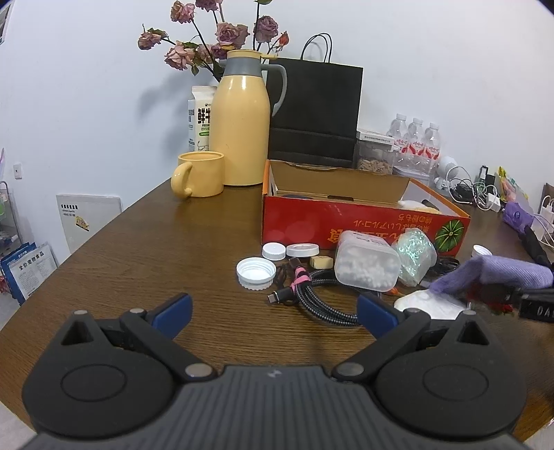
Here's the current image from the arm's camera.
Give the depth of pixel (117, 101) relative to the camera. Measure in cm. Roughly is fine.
about 72 cm
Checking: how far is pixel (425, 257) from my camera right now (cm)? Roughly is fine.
about 26 cm
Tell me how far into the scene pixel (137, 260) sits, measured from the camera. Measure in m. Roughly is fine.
about 0.29 m
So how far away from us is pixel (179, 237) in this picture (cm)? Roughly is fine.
about 35 cm
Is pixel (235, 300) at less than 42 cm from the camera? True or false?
true
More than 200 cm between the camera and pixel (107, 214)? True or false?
false
